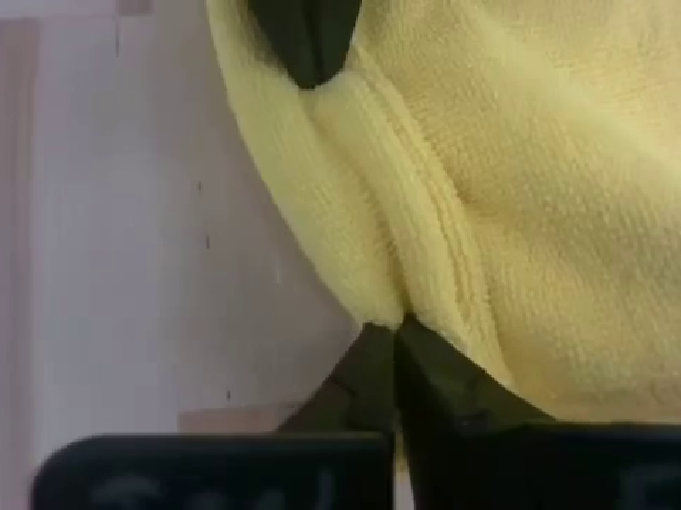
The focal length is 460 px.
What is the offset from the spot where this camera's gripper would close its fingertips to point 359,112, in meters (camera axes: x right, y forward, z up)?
(-0.006, 0.001, 0.053)

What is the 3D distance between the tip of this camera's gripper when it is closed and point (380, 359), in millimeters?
27

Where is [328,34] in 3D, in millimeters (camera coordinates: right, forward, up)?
(-3, 101, 48)

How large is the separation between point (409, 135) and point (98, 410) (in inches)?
3.83

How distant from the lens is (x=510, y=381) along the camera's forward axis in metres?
0.104

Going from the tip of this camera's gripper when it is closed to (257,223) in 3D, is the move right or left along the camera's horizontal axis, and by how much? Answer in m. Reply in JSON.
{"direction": "left", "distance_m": 0.031}

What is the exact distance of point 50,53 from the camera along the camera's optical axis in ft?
0.352

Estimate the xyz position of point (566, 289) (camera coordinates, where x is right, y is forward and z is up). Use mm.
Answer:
(52, 105, -8)

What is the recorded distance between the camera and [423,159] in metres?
0.109

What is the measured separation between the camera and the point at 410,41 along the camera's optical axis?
0.113 meters

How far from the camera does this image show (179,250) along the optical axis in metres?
0.110

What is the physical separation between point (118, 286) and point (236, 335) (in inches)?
1.18

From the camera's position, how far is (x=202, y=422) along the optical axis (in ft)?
0.348

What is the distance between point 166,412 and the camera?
0.107m

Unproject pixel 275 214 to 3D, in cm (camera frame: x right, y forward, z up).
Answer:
(-1.6, 11.3, 1.0)

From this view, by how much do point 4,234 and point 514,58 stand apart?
127 mm

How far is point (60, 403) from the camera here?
0.105 metres

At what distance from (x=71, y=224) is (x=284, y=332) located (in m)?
0.056

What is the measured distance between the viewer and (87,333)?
107 millimetres

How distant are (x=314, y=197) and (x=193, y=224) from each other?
30 mm

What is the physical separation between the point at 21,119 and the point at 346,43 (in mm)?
78
